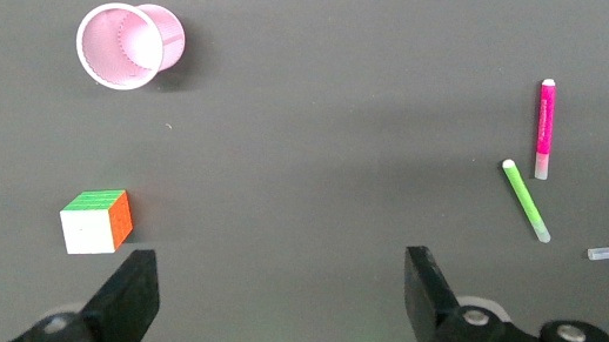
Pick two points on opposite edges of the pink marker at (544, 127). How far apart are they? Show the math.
Real size ≈ 13.4 cm
Edge pixels: (541, 179), (548, 79)
Size in the image = √((548 - 541)² + (179 - 79)²) = 100 px
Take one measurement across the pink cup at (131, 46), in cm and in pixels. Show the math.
Real size ≈ 11.9 cm
Edge pixels: (77, 46), (183, 46)
Size in the image = 183 - 77 = 106 px
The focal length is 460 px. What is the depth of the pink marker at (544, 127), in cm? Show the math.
Distance from the camera = focal length · real size / size in the image = 460 · 13.4 / 100 = 61.6 cm
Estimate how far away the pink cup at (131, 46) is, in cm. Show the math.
Distance from the camera = focal length · real size / size in the image = 460 · 11.9 / 106 = 51.6 cm
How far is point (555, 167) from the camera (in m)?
0.603
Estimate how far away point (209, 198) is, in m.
0.619
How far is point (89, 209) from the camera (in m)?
0.572
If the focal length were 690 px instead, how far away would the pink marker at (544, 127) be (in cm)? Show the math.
Distance from the camera = focal length · real size / size in the image = 690 · 13.4 / 100 = 92.5 cm
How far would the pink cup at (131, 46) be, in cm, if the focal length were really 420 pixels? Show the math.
Distance from the camera = focal length · real size / size in the image = 420 · 11.9 / 106 = 47.2 cm
